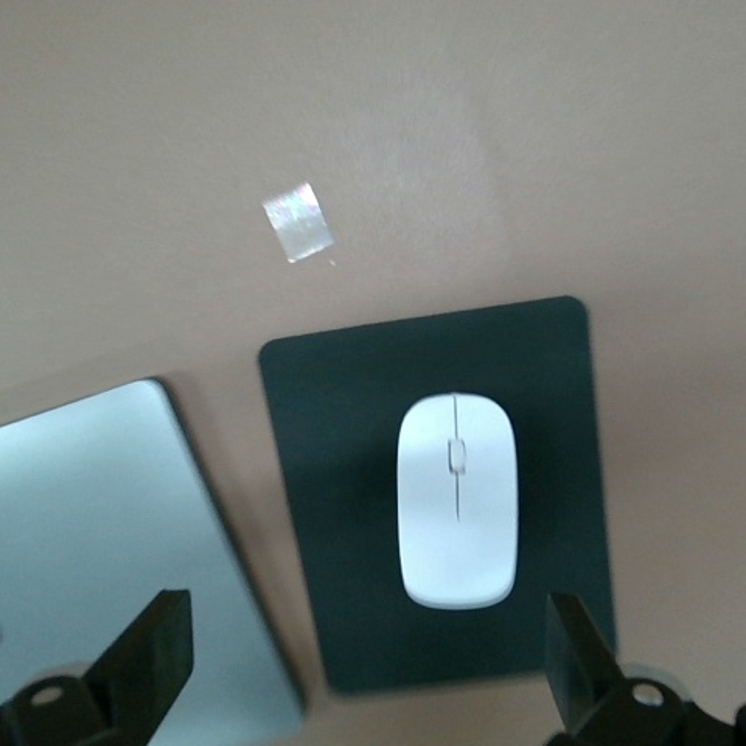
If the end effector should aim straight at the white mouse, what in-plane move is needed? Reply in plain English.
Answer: Shift it 34 millimetres to the right and 8 millimetres up.
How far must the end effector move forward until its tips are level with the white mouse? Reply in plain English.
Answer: Something like 136 millimetres.
